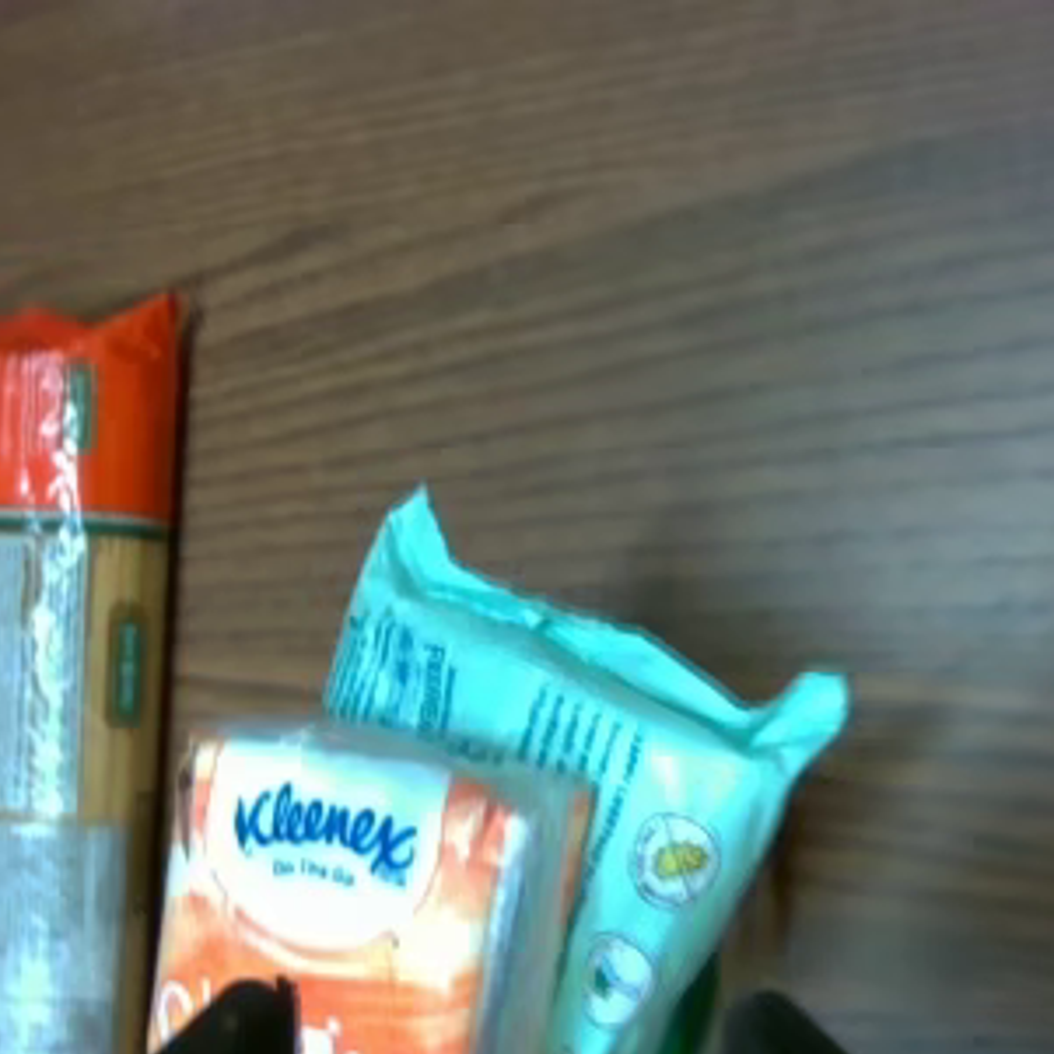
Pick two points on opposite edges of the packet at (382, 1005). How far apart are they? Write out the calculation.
True size ~ 5.4 cm
Opposite edges: (159, 963), (541, 1035)
Size in the image = sqrt((541 - 159)**2 + (1035 - 963)**2) = 389 px
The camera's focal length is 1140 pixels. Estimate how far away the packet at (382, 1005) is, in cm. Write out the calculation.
Depth = focal length * true size / size in the image = 1140 * 5.4 / 389 = 15.8 cm
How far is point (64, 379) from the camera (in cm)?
30.3
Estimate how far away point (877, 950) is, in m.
0.245
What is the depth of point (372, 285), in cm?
30.4
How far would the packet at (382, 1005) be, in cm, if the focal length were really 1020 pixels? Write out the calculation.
Depth = focal length * true size / size in the image = 1020 * 5.4 / 389 = 14.2 cm
